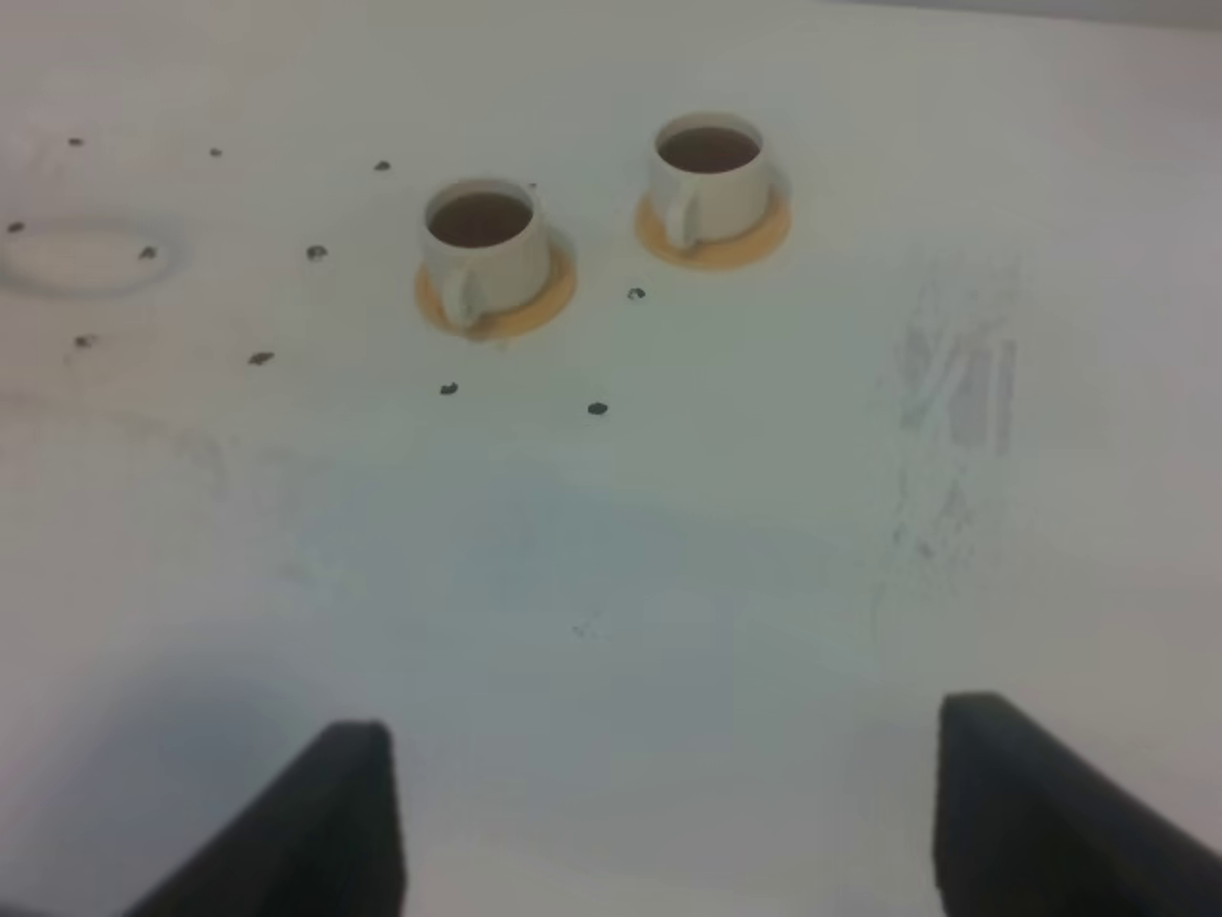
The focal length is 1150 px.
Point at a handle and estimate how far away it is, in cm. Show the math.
Location: (680, 214)
Edge pixels: (680, 186), (680, 249)
Size in the image = 249 - 186 = 63 px
True size ≈ 2.9 cm
Distance = focal length × true size / size in the image = 1150 × 2.9 / 63 = 52.9 cm
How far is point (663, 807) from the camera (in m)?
0.366
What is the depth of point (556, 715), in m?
0.390
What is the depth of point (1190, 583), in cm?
40.4
